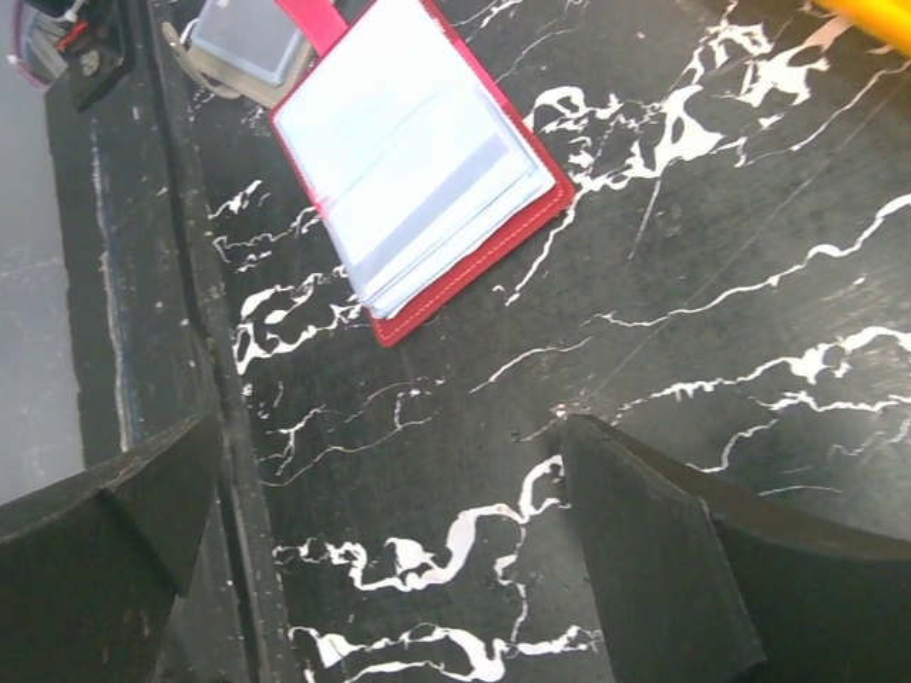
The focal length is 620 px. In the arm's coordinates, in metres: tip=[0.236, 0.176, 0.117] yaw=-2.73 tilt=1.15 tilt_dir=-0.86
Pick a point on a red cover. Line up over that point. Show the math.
Red cover: at (558, 199)
Going straight down, the gripper lands at: (538, 438)
Error right in the image ≈ 0.016 m
Error up in the image ≈ 0.090 m
Image right, in the arm's axes = (cos(yaw), sin(yaw)) = (cos(-2.73), sin(-2.73)) = (-0.916, -0.400)
Image up, in the arm's axes = (-sin(yaw), cos(yaw)) = (0.400, -0.916)
Move = error right × image right + error up × image up = 0.016 × (-0.916, -0.400) + 0.090 × (0.400, -0.916) = (0.021, -0.089) m
Target = tip + move = (0.236, 0.176) + (0.021, -0.089) = (0.257, 0.087) m
Distance to move = √(0.021² + (-0.089)²) = 0.091 m
Lined up already (within 0.02 m)? 0.091 ≥ 0.02, so no
